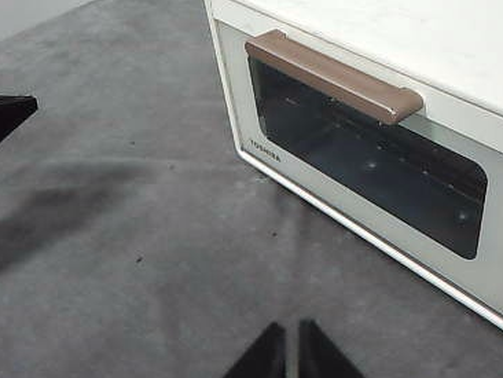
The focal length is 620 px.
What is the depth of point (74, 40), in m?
0.839
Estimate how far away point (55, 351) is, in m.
0.481
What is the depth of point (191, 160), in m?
0.632
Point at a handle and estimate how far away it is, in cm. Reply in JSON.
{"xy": [385, 102], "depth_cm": 35.9}
